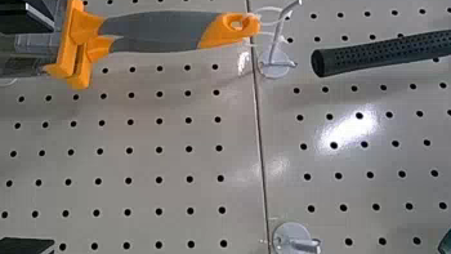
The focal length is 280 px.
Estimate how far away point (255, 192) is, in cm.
26.0
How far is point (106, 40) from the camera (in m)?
0.244
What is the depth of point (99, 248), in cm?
25.1
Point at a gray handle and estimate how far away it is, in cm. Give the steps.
Position in the image: (423, 47)
Edge pixels: (384, 42), (387, 65)
Size in the image = √((387 - 384)² + (65 - 42)²) = 23 px
True size ≈ 1.9 cm
Distance = focal length × true size / size in the image = 280 × 1.9 / 23 = 23.1 cm
